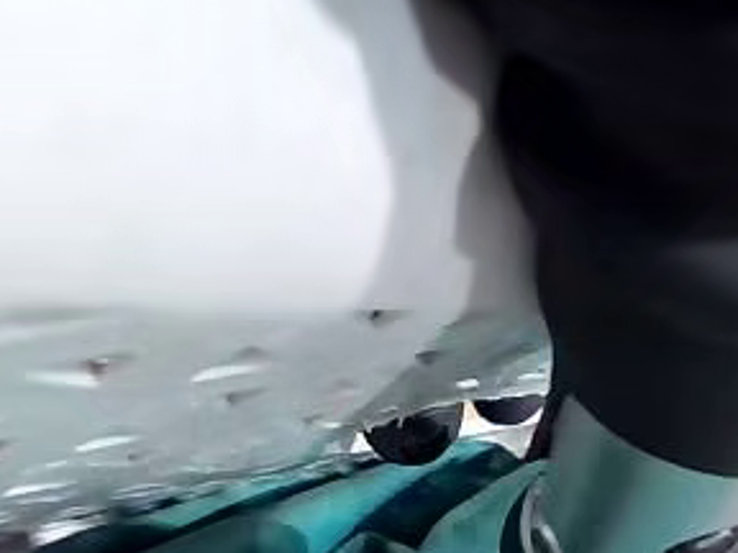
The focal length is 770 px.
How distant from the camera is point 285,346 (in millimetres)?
73

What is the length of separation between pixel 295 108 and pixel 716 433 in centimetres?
4.9

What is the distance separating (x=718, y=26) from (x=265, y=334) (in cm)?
4.4

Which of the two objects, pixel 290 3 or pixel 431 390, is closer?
pixel 290 3

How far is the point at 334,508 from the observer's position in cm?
15.0

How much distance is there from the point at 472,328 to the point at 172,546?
8.8 cm

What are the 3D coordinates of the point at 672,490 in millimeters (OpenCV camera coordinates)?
(32, 23, 79)

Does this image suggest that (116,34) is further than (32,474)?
No

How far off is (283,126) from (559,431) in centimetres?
5.2

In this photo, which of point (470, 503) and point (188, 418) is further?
point (470, 503)

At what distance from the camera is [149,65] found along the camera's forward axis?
0.051 m

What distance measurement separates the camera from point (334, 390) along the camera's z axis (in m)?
0.093

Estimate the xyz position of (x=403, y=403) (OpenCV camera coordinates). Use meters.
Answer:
(0.005, 0.018, 0.109)

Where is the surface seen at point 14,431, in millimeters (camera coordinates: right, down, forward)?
(-37, 17, 86)

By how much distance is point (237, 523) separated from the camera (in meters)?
0.149

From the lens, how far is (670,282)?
0.061m

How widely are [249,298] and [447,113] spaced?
0.022 meters

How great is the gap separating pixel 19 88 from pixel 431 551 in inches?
3.63

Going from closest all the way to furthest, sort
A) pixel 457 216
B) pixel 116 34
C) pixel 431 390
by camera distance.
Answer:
pixel 116 34, pixel 457 216, pixel 431 390

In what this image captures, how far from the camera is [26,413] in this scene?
0.262ft

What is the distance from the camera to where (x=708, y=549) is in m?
0.088

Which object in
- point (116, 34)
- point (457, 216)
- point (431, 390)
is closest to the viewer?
point (116, 34)

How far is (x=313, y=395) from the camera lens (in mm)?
92
